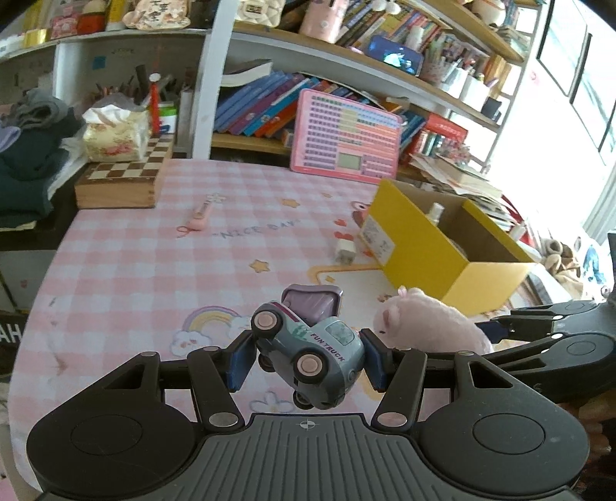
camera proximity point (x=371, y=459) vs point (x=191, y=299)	point (x=371, y=459)
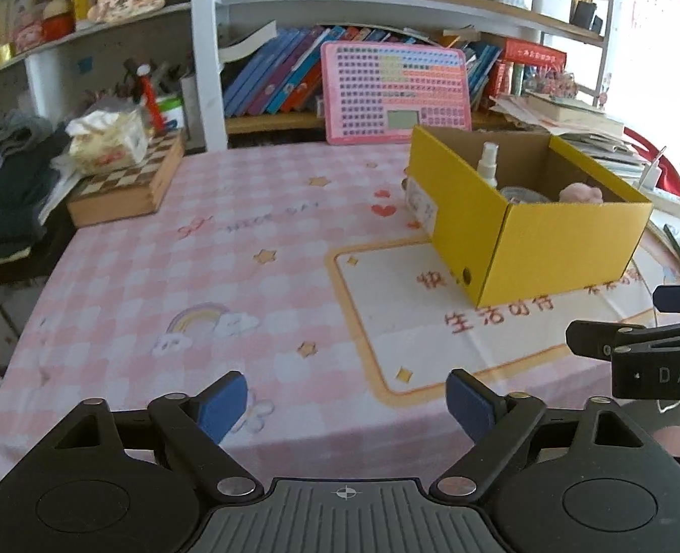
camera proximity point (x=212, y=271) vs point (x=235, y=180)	point (x=212, y=271)
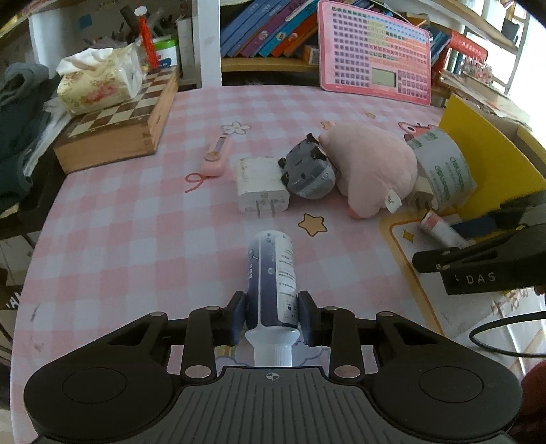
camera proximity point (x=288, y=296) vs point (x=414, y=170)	point (x=288, y=296)
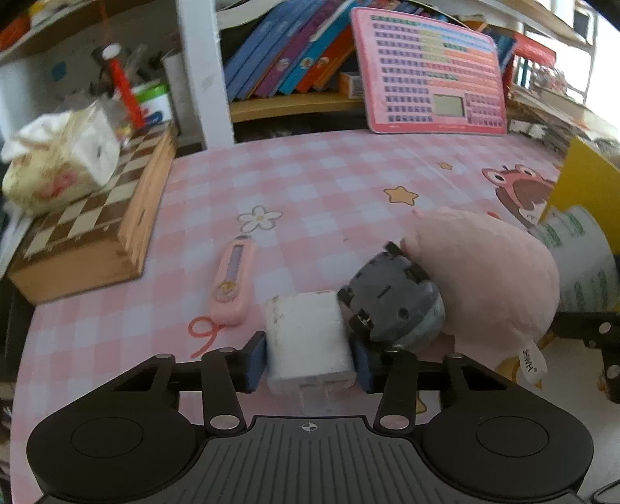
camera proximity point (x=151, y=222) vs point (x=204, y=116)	point (x=151, y=222)
